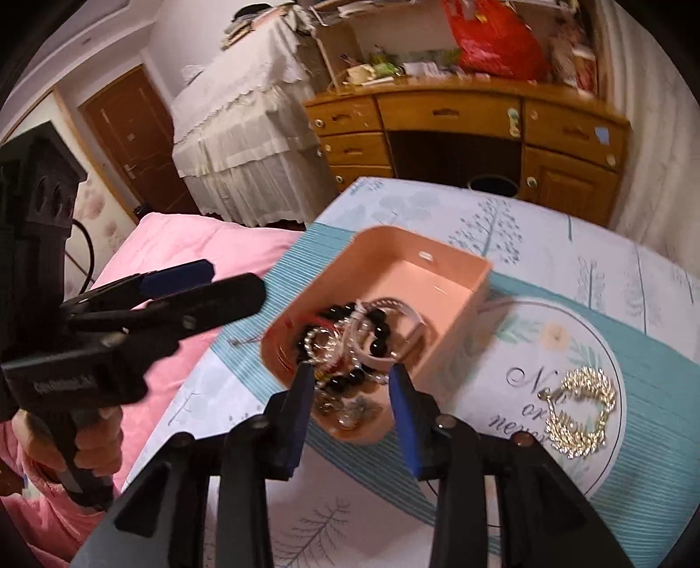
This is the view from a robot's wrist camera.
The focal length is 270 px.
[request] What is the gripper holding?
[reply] The gripper's jaws are open and don't appear to be holding anything.
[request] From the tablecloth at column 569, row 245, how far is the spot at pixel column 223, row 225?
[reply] Somewhere around 35.2 in.
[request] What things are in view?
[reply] In view are a pink-orange tray of jewelry, a shiny leaf-like bracelet, a patterned tablecloth, a wooden desk, a red plastic bag, pink fabric, a brown door and another black gripper held by a hand.
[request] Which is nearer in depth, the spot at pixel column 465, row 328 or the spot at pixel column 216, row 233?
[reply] The spot at pixel column 465, row 328, I think.
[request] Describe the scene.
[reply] A pink-orange tray of beaded jewelry sits on a table with a white and teal plant-patterned cloth, and a shiny leaf-like bracelet lies to its right. Black gripper jaws reach in from the bottom, and a hand holds another black gripper at the left. Behind the table are a wooden desk with a red bag on it, a stack draped in white cloth and a brown door.
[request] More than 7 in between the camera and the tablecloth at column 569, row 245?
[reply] Yes.
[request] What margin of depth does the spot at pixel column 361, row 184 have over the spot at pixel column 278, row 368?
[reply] Something like 8.1 in.
